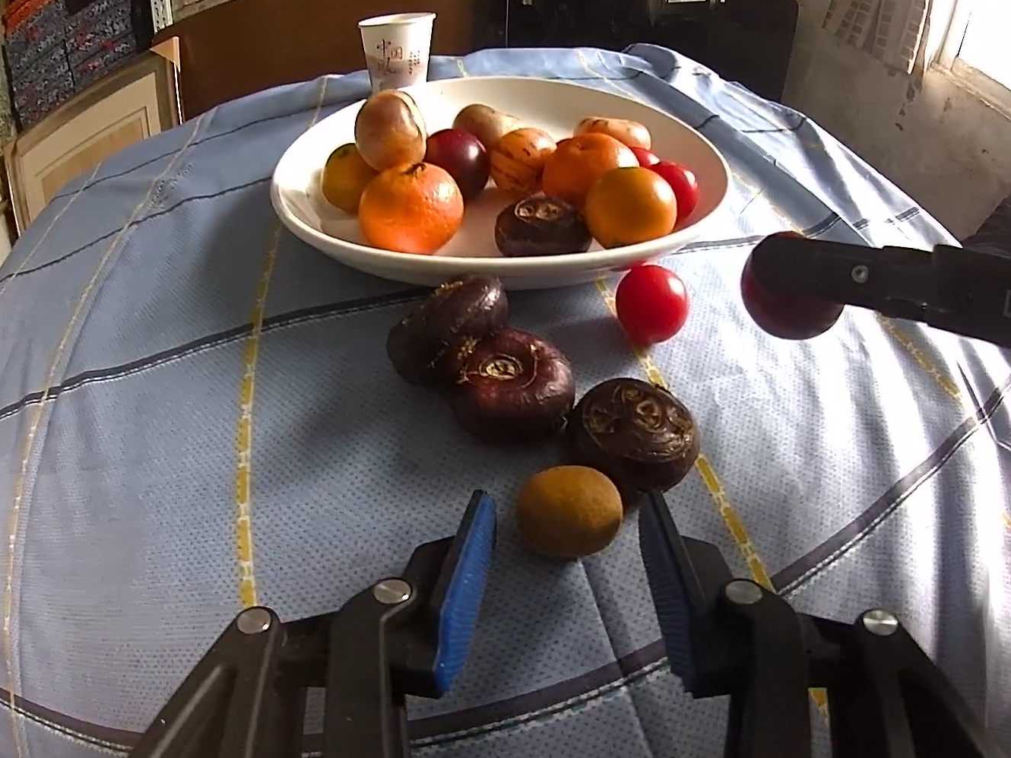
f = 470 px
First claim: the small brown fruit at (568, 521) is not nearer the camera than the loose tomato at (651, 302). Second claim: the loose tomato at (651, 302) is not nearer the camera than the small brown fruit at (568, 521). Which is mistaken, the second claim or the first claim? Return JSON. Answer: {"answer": "the first claim"}
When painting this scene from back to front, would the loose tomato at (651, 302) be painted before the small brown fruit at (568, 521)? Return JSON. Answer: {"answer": "yes"}
